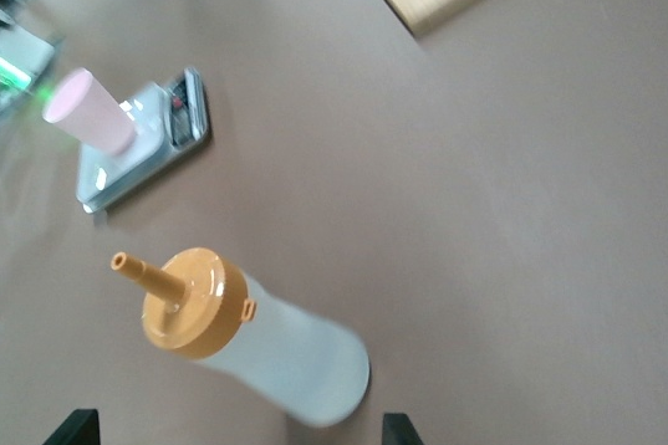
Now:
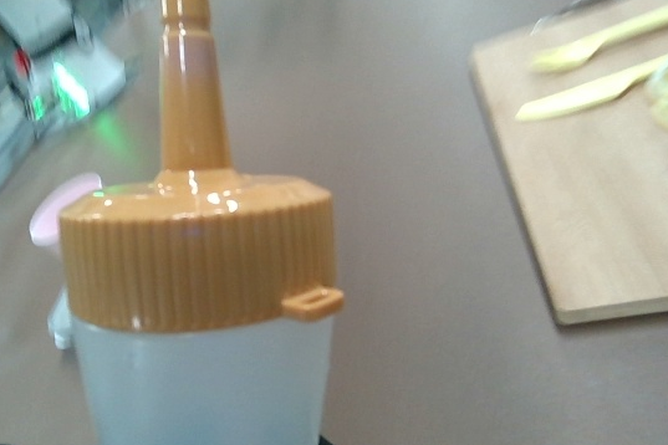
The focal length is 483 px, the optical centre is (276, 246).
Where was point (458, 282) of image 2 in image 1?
[352, 41]
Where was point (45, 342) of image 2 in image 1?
[76, 222]
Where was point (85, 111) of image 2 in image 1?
[27, 81]
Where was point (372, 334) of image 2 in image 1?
[308, 92]
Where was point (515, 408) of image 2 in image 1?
[399, 80]
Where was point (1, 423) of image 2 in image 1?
[68, 276]
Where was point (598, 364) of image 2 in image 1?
[438, 37]
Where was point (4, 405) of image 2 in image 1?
[64, 268]
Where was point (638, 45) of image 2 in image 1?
out of view
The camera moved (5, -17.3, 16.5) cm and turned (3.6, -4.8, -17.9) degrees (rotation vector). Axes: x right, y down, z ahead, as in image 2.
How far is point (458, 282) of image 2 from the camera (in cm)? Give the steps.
Match in image 1: (352, 41)
Lens distortion: small
Without the rotation = (352, 41) rotated by (-3.6, 4.8, 17.9) degrees = (446, 111)
Parallax in y = 111 - 282 = -171 px
Pixels from centre = 111 - 246 = -135 px
Depth = (focal length * move down - pixels from centre * move ahead) / parallax = (483 * (-17.3) - (-135) * 16.5) / (-171) = (-8355.9 - (-2227.5)) / (-171) = -6128.4 / (-171) = 35.8 cm
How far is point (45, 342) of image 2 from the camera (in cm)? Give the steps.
Match in image 1: (76, 222)
Lens distortion: small
Without the rotation = (76, 222) rotated by (-3.6, 4.8, 17.9) degrees = (134, 200)
Parallax in y = 200 - 342 = -142 px
Pixels from centre = 200 - 246 = -46 px
Depth = (focal length * move down - pixels from centre * move ahead) / parallax = (483 * (-17.3) - (-46) * 16.5) / (-142) = (-8355.9 - (-759)) / (-142) = -7596.9 / (-142) = 53.5 cm
